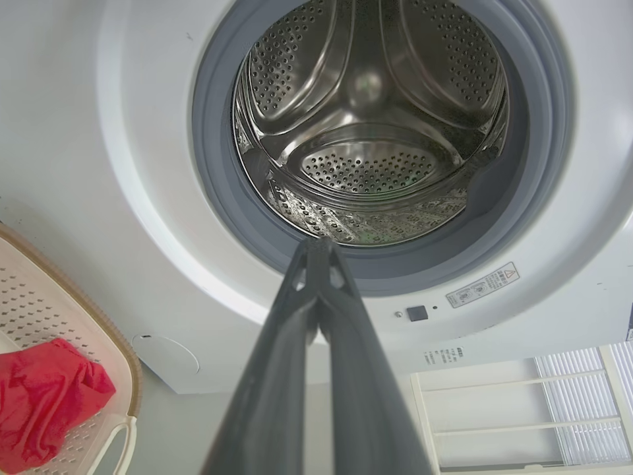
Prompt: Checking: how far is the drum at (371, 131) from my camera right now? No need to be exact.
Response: The distance between the lens and the drum at (371, 131) is 679 millimeters.

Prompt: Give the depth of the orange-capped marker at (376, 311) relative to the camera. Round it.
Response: I don't see any orange-capped marker in this image.

